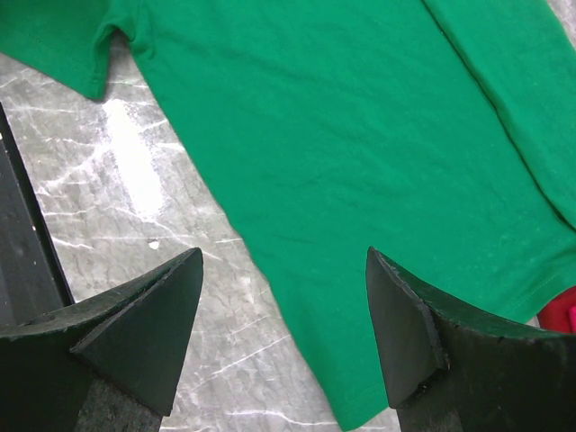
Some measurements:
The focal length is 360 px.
The range from the camera to the spot at pixel <510, 213> is 12.5 inches.
The spot at pixel <364, 300> lies at roughly 11.8 inches from the camera.
The estimated depth of the spot at pixel <238, 201> from the camera is 11.6 inches.
In this image, the depth of the spot at pixel <505, 188> is roughly 12.6 inches.
Measured from the camera, the spot at pixel <421, 67> is 12.5 inches away.
The z-distance from the camera to the spot at pixel <190, 147> is 11.5 inches.
